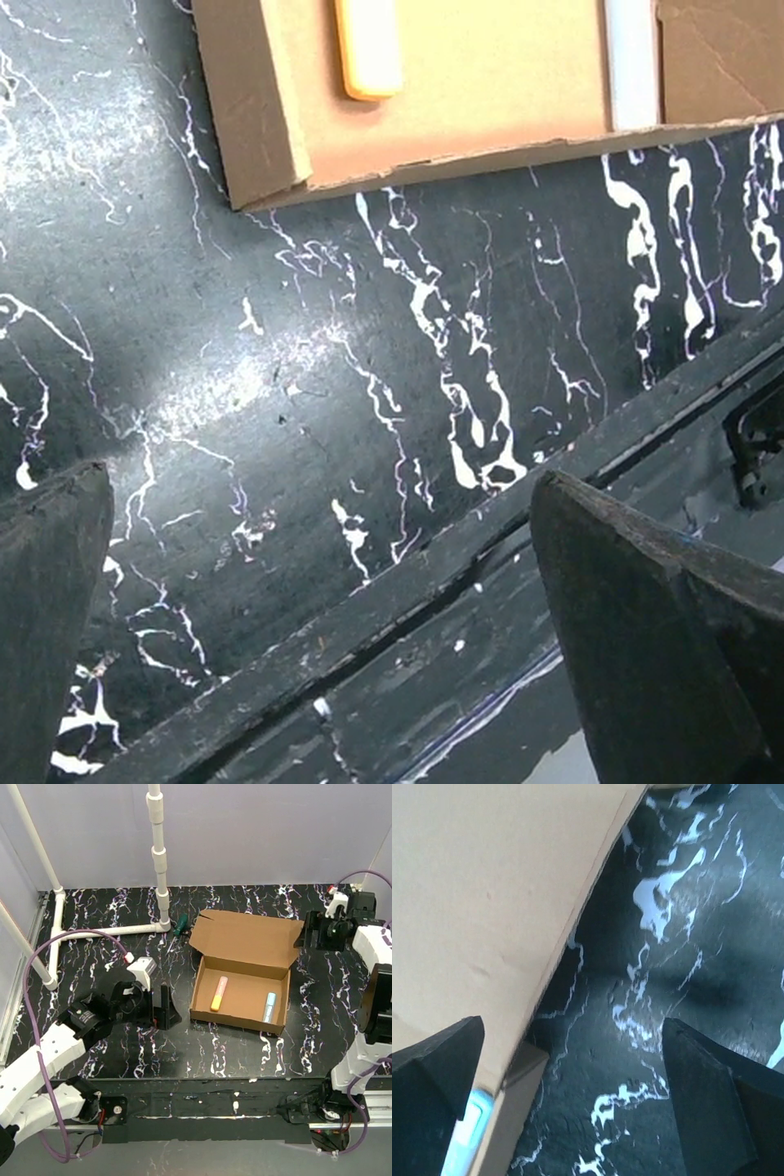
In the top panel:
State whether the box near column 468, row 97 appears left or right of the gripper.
Right
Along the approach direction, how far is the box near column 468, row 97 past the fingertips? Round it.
9 in
